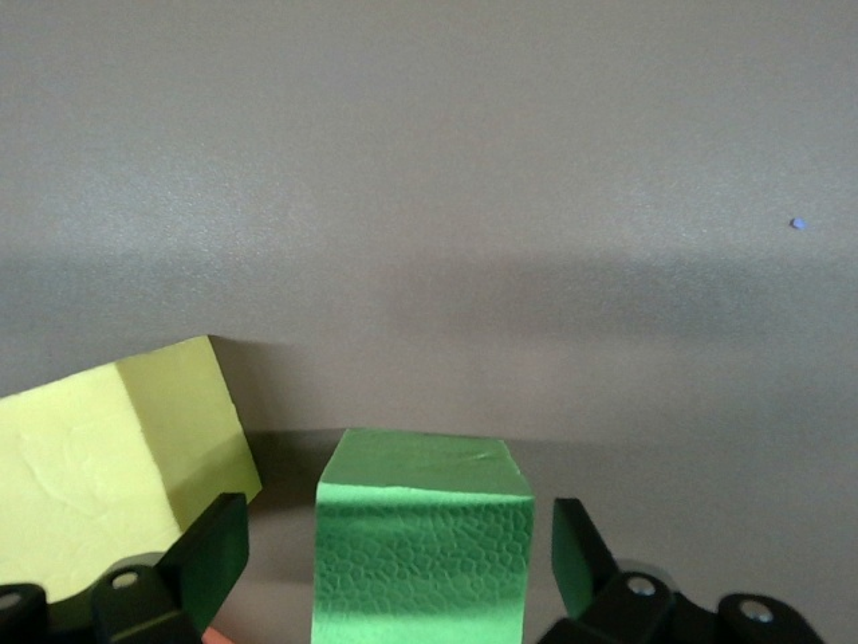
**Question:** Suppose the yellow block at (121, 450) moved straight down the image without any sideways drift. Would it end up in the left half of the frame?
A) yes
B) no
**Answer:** A

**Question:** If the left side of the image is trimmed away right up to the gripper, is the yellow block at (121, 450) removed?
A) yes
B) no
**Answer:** A

